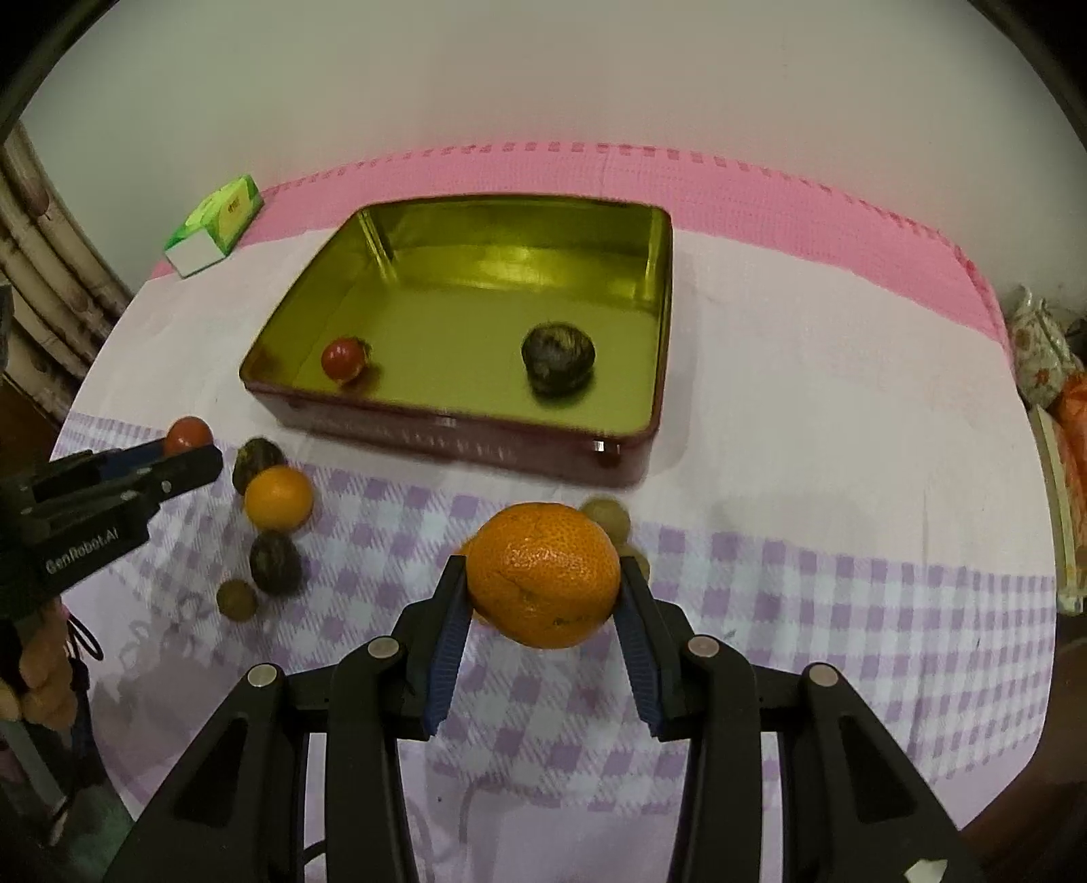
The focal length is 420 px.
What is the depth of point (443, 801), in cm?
14.3
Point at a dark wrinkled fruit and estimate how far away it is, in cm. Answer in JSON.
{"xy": [556, 350], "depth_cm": 21.0}
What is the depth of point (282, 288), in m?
0.309
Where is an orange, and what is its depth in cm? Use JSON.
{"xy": [541, 565], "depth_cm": 9.8}
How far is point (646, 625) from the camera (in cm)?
8.4
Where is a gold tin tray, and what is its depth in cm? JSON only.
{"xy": [443, 283], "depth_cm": 27.9}
